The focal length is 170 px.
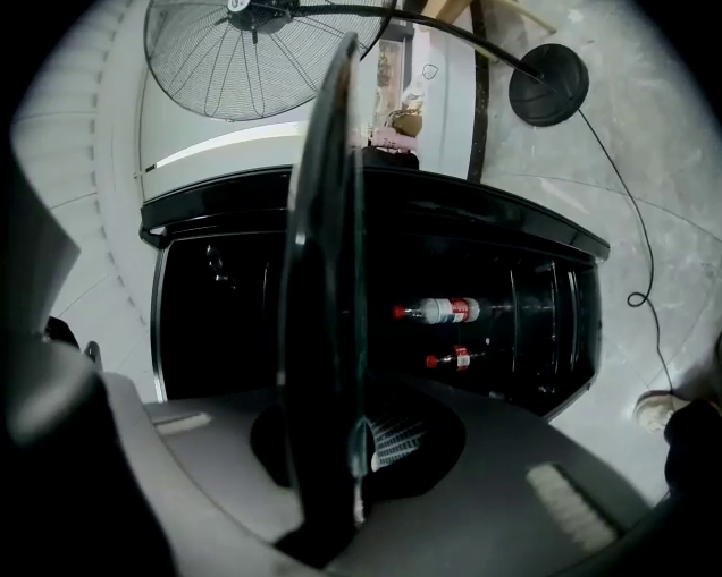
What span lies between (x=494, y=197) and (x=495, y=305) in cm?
36.6

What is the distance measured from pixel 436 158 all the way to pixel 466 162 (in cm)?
18.5

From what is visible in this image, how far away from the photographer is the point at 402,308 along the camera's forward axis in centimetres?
40.2

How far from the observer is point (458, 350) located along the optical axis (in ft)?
1.148

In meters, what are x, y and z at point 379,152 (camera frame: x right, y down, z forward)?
(0.093, -0.689, 0.725)

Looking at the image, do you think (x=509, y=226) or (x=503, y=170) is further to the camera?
(x=503, y=170)

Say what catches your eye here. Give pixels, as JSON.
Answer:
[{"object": "shelf", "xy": [520, 328]}]

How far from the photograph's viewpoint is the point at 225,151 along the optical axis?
2.466ft

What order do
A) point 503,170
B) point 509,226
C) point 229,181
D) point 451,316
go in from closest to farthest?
point 229,181
point 509,226
point 451,316
point 503,170

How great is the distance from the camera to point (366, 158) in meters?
0.746

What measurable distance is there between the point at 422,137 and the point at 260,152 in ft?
3.158

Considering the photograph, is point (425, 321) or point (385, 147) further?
point (385, 147)

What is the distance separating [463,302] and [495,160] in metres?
0.858

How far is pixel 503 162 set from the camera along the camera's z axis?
1.894 ft

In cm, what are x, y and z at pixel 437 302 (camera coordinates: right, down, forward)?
(18.8, 3.4, 40.0)

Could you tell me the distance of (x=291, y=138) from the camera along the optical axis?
0.791 metres

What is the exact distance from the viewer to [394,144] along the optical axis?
73.7 cm

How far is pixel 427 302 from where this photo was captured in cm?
40.4
